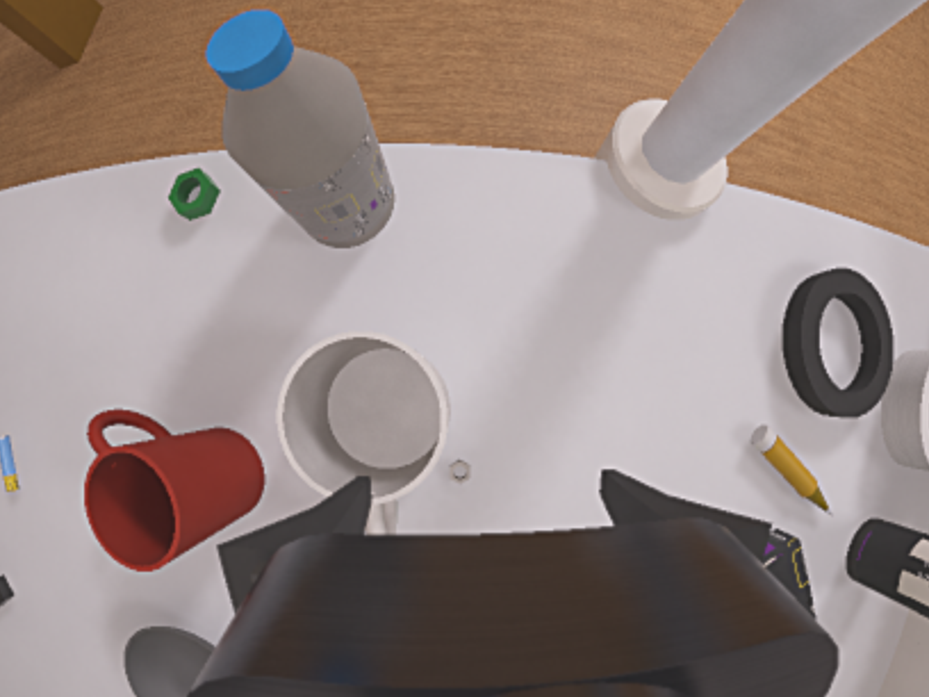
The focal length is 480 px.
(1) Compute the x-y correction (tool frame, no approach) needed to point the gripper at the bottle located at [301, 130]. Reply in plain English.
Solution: Jog 7.1 cm left and 12.5 cm up.
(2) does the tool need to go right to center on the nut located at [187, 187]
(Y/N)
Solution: N
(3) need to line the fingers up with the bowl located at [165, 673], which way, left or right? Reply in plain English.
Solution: Going by the photo, left.
